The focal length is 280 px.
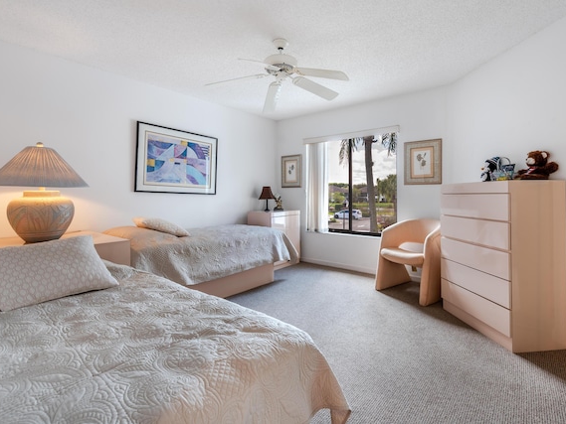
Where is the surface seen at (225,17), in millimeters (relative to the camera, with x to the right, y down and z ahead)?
(-432, -1468, 2154)

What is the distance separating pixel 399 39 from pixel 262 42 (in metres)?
1.18

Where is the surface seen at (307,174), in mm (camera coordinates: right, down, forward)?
(424, -635, 4788)

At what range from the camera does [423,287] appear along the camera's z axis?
2.93 meters

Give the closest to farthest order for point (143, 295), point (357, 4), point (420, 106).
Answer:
point (143, 295), point (357, 4), point (420, 106)

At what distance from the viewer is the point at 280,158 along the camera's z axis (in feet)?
17.0

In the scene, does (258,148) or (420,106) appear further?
(258,148)

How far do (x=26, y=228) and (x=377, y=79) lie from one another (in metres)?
3.59

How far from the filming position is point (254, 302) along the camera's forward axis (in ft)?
10.1

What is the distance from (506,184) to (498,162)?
74 cm

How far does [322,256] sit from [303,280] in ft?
3.07

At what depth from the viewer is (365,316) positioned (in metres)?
2.70

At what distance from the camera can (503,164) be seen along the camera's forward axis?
266cm

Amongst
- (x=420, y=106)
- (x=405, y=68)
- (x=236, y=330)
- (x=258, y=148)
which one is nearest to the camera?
(x=236, y=330)

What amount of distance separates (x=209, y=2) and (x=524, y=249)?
2.86 metres

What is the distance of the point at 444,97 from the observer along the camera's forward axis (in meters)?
3.51

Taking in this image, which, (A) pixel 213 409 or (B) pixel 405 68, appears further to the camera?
(B) pixel 405 68

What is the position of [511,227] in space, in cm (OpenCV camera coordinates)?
(167, 12, 203)

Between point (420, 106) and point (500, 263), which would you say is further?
point (420, 106)

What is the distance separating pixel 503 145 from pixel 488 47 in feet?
2.99

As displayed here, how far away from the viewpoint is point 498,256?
2.12m

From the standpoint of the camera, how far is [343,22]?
219 centimetres

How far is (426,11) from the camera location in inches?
80.7
